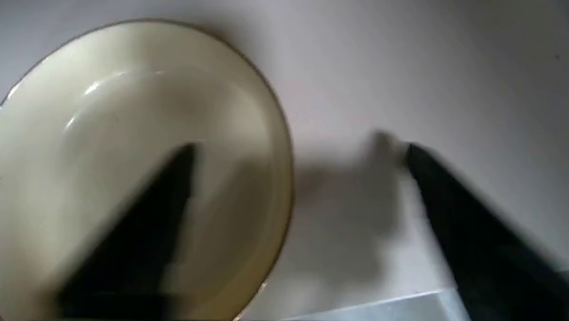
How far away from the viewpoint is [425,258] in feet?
0.467

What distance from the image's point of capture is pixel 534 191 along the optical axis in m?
0.142

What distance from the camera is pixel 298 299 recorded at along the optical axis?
149 millimetres

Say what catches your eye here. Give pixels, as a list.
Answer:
- dish [120,149]

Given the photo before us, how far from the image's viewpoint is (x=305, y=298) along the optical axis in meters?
0.149

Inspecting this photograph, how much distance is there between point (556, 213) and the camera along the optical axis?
0.139m

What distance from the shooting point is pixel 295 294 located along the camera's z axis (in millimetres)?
149

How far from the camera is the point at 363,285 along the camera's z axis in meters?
0.145
